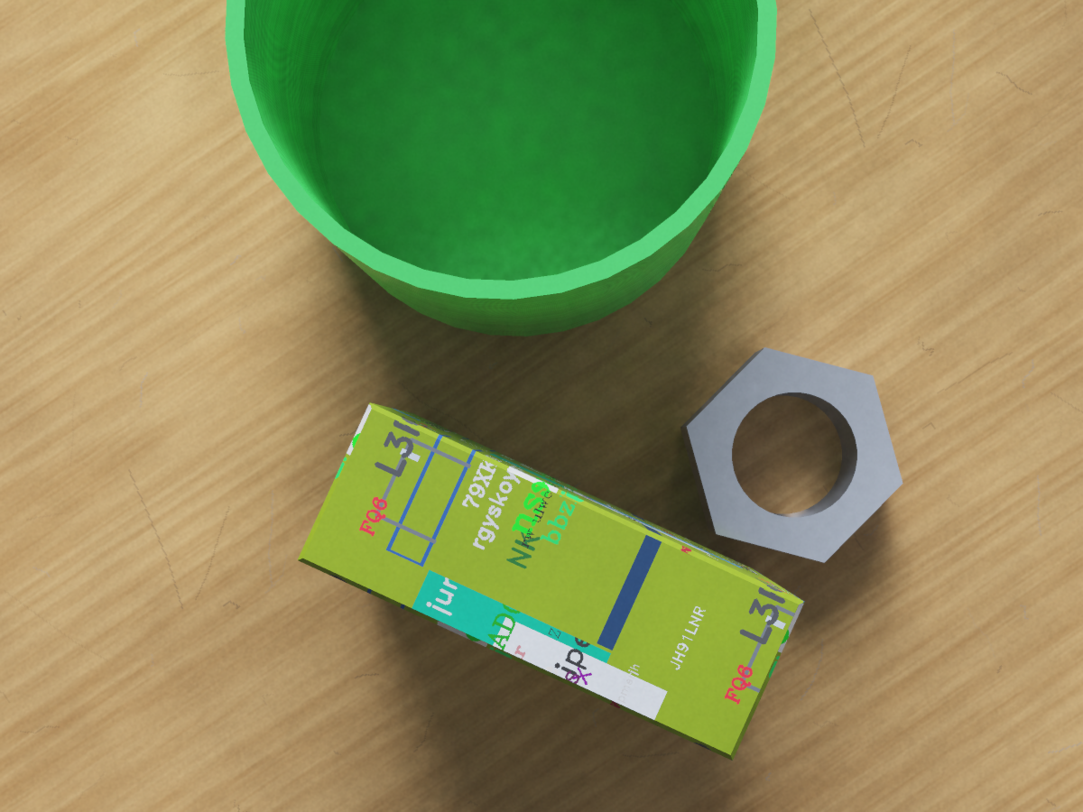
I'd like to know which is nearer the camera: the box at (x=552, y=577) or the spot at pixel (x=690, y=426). the box at (x=552, y=577)
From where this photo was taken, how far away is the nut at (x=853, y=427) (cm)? 36.2 centimeters
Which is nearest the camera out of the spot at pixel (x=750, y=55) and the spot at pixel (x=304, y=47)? the spot at pixel (x=750, y=55)
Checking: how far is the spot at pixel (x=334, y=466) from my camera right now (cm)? 38.4 centimeters
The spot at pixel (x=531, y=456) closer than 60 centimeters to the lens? yes
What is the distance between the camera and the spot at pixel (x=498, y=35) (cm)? 38.2 centimeters
